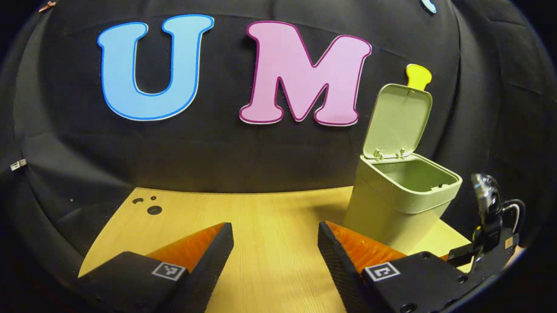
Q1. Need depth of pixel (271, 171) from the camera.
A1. 62.0 cm

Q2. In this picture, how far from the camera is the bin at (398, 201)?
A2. 28.0 cm

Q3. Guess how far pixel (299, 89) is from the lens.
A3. 48.1 cm

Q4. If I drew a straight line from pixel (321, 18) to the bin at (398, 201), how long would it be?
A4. 53.7 cm

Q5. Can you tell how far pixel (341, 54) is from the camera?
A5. 45.9 cm

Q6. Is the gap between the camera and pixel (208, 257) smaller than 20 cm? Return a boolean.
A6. true

